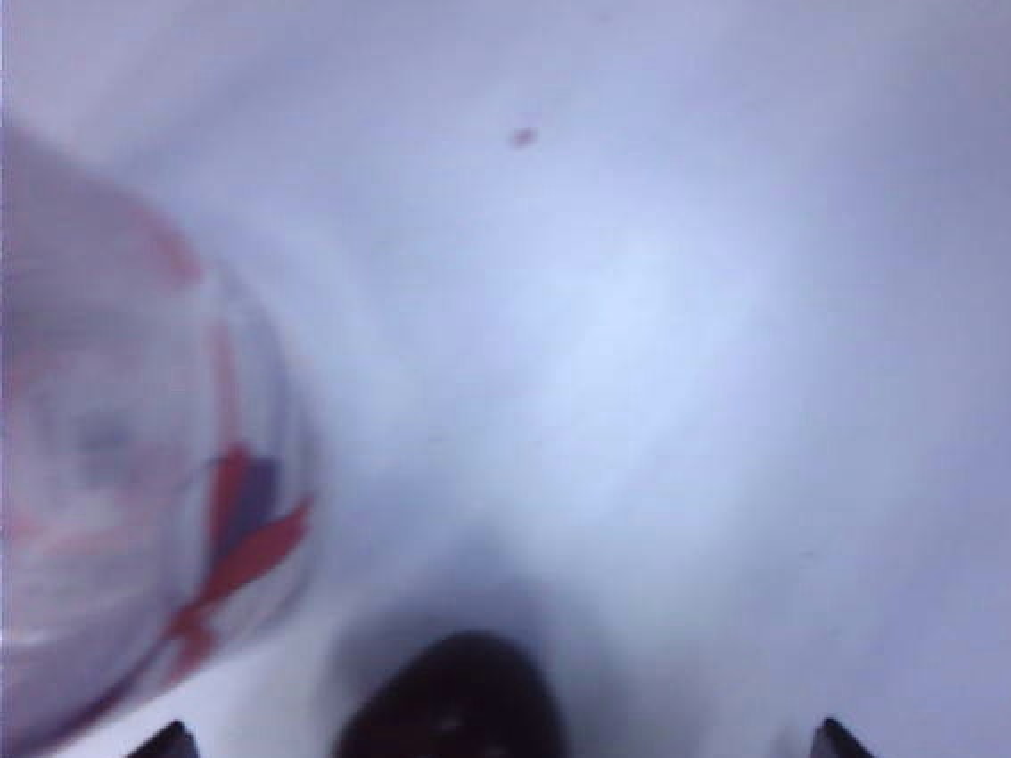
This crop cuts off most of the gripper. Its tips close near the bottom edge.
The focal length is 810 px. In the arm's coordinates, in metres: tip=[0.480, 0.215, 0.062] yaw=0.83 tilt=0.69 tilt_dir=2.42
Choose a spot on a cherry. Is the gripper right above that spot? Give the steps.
Cherry: at (450, 735)
Spot straight below the gripper: (511, 711)
Offset right in the picture: about -0.007 m
Offset up in the picture: about -0.003 m
Picture right, in the arm's axes = (cos(yaw), sin(yaw)) = (cos(0.83), sin(0.83)) = (0.675, 0.738)
Picture up, in the arm's axes = (-sin(yaw), cos(yaw)) = (-0.738, 0.675)
Move = offset right * picture right + offset up * picture up = -0.007 * (0.675, 0.738) + (-0.003) * (-0.738, 0.675) = (-0.003, -0.007) m
Goal = tip + move = (0.480, 0.215) + (-0.003, -0.007) = (0.477, 0.208) m
Length of the move = sqrt((-0.003)^2 + (-0.007)^2) = 0.008 m
Lined up (within 0.02 m)? 0.008 < 0.02, so yes
